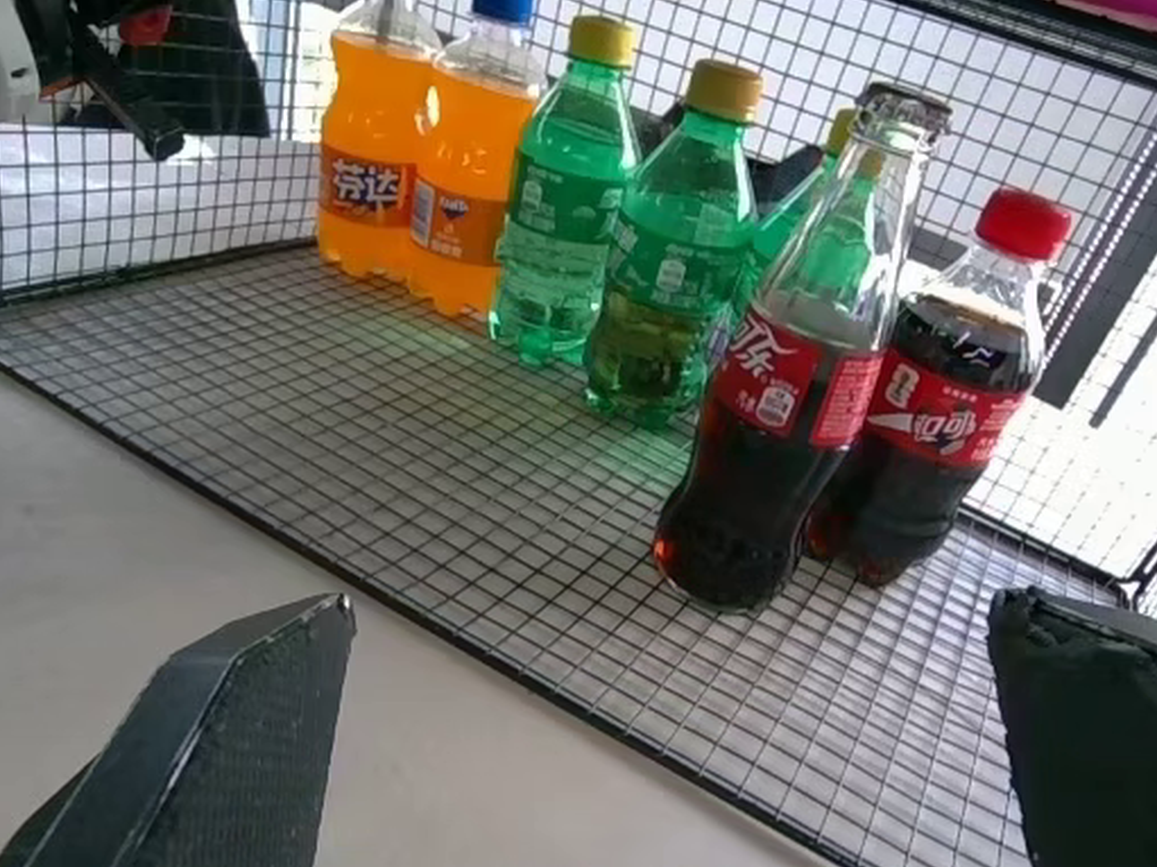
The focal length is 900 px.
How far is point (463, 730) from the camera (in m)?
0.259
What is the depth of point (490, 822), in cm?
23.5
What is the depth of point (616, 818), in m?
0.246
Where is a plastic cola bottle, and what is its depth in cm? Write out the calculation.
Pixel: (949, 392)
Edge pixels: (868, 585), (1030, 194)
Size in pixels = sqrt((1030 - 868)^2 + (585 - 194)^2) = 423 px
Actual size ≈ 15.8 cm
Distance = focal length * actual size / size in pixels = 900 * 15.8 / 423 = 33.6 cm
